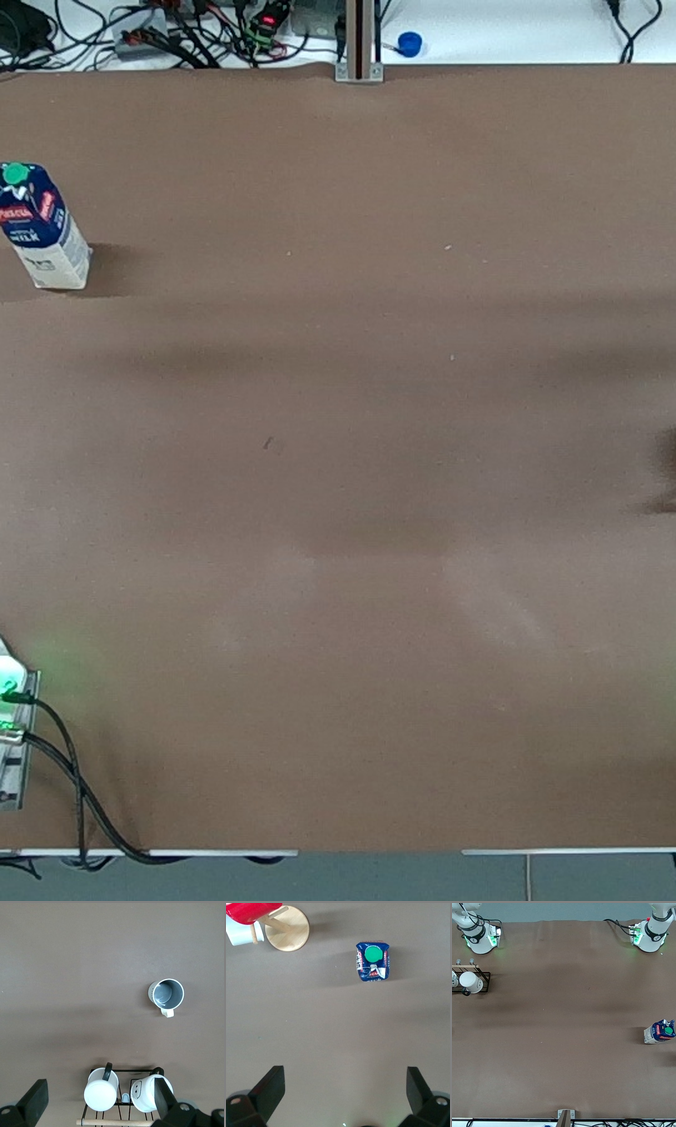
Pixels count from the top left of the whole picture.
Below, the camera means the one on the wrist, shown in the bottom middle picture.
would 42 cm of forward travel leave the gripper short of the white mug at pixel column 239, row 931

No.

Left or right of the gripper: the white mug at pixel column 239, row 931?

left

